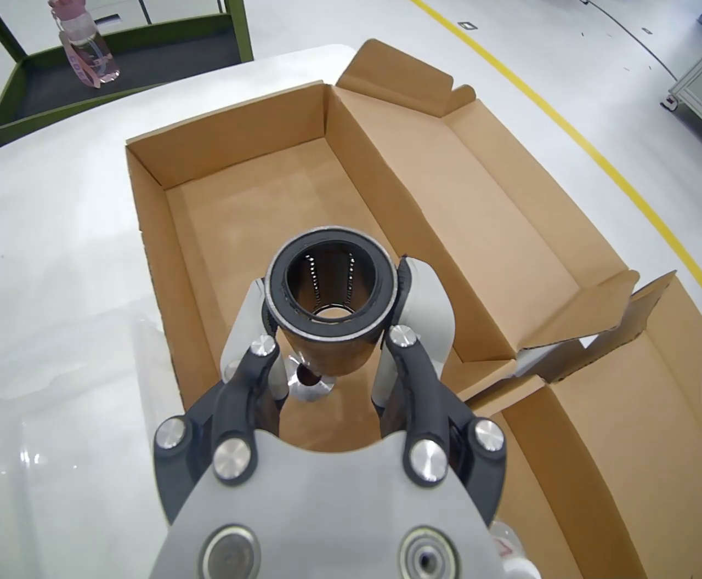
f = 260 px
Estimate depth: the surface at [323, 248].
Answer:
0.117 m
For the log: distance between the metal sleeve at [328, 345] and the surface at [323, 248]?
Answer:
0.043 m
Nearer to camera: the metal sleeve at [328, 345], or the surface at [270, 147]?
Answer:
the metal sleeve at [328, 345]
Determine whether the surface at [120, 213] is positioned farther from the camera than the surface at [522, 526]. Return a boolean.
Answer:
true
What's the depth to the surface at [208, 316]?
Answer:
0.242 m
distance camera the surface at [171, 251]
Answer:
0.241 m
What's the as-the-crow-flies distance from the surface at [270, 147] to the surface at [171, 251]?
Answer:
0.161 m
